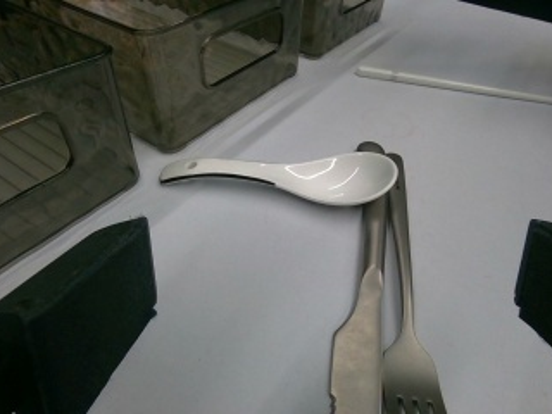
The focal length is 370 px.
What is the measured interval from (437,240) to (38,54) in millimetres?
243

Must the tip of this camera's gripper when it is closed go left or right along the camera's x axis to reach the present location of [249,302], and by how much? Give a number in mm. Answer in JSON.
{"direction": "left", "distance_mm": 30}

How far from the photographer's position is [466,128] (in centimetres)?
27.9

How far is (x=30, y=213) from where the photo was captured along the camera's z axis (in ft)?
0.578

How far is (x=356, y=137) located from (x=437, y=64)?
0.519 feet

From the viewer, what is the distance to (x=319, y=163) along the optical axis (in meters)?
0.227

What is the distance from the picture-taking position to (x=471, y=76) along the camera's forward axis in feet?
1.107

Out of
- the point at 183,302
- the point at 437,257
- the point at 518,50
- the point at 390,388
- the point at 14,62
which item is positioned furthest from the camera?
the point at 518,50

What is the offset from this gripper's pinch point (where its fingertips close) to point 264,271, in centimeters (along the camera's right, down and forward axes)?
(-2.3, 2.5, 7.2)

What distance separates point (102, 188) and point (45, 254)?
4.1 centimetres

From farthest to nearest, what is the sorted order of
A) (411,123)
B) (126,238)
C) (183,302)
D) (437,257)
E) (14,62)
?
(411,123) → (14,62) → (437,257) → (183,302) → (126,238)

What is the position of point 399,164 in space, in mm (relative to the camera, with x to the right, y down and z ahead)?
(81, -28, 239)

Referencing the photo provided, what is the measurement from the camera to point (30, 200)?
173mm

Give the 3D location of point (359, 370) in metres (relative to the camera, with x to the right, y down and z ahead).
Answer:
(0.034, 0.067, 0.151)

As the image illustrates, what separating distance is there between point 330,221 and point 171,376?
4.30 inches

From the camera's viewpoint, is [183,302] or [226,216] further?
[226,216]

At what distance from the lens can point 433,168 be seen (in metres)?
0.243

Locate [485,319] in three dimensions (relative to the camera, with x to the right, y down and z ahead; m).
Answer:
(0.098, 0.053, 0.168)

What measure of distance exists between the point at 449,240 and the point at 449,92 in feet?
0.572

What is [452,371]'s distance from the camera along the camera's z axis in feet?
0.497

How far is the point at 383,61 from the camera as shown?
34.9 cm

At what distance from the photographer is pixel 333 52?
1.163ft

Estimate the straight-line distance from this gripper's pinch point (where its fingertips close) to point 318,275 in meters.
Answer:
0.076

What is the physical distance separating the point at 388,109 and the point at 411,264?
151mm

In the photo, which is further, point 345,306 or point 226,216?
point 226,216

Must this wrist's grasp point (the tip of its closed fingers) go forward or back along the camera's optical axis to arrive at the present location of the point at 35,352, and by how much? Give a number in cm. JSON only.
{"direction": "back", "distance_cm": 5.8}

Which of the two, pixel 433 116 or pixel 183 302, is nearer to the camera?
pixel 183 302
